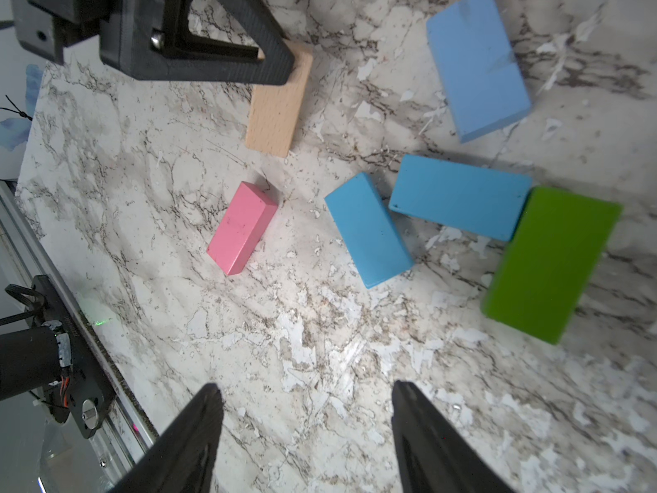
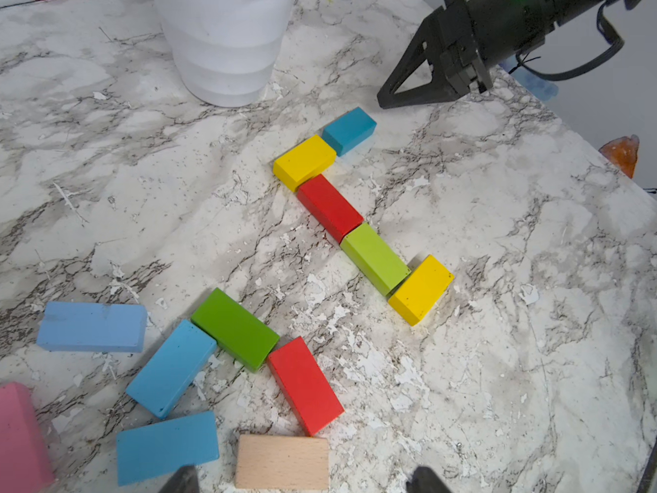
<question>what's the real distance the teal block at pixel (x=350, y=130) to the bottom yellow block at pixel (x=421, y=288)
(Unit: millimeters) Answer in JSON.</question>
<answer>{"answer_mm": 177}</answer>
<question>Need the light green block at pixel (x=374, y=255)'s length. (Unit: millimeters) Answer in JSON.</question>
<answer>{"answer_mm": 60}</answer>
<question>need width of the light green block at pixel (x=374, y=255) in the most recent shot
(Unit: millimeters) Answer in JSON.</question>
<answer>{"answer_mm": 33}</answer>
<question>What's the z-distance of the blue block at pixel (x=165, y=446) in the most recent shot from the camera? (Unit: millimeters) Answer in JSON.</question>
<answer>{"answer_mm": 203}</answer>
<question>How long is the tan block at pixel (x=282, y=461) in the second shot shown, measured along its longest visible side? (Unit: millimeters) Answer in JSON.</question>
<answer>{"answer_mm": 59}</answer>
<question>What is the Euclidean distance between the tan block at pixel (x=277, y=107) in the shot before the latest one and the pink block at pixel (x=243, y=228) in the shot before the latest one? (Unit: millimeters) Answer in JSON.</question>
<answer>{"answer_mm": 80}</answer>
